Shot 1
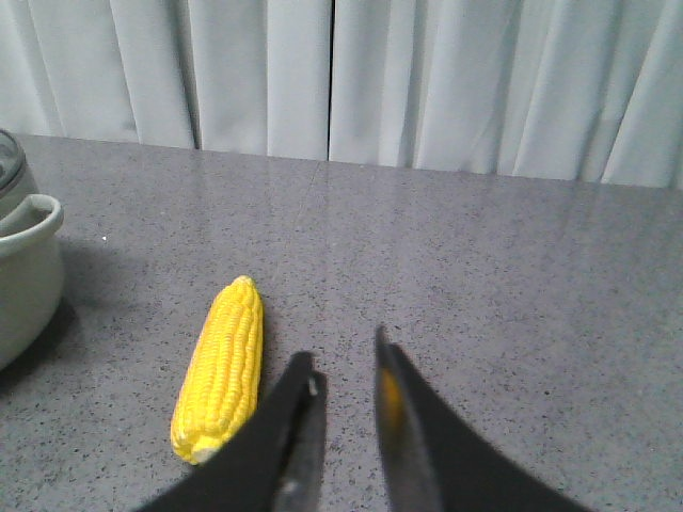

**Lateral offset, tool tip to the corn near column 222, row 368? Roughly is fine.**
Relative to the jaws, the side-to-side position of the corn near column 222, row 368 is 80mm left.

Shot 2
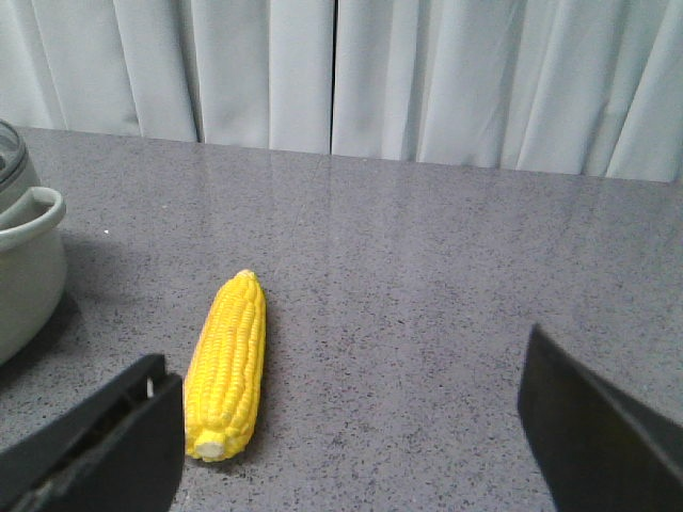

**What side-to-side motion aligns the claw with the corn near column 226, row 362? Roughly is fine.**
The side offset from the fingertips to the corn near column 226, row 362 works out to 77mm left.

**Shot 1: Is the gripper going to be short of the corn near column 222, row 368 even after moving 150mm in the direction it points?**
yes

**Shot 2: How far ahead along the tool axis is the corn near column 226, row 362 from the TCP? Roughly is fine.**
The approach depth from the fingertips to the corn near column 226, row 362 is about 196mm.

